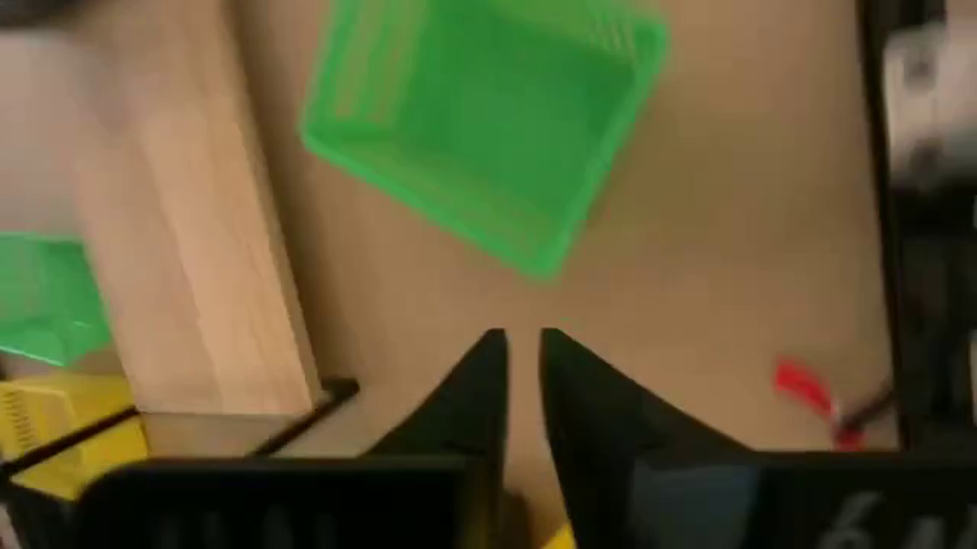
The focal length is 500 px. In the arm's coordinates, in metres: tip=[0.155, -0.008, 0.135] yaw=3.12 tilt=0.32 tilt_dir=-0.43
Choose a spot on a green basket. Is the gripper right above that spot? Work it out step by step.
Green basket: pixel (480, 93)
Spot straight below the gripper: (598, 245)
Gap right in the image ≈ -0.064 m
Gap up in the image ≈ 0.076 m
Image right, in the arm's axes = (cos(yaw), sin(yaw)) = (cos(3.12), sin(3.12)) = (-1.000, 0.022)
Image up, in the arm's axes = (-sin(yaw), cos(yaw)) = (-0.022, -1.000)
Move = gap right · image right + gap up · image up = -0.064 · (-1.000, 0.022) + 0.076 · (-0.022, -1.000) = (0.062, -0.077) m
Goal = tip + move = (0.155, -0.008) + (0.062, -0.077) = (0.217, -0.085) m
Length of the move = √(0.062² + (-0.077)²) = 0.099 m
Lined up (within 0.02 m)? 0.099 ≥ 0.02, so no
